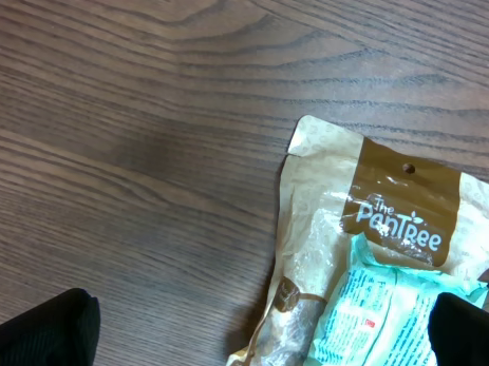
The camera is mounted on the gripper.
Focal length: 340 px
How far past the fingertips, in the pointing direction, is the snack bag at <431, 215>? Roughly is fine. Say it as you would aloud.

one hundred ten millimetres

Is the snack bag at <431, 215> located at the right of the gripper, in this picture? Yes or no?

yes

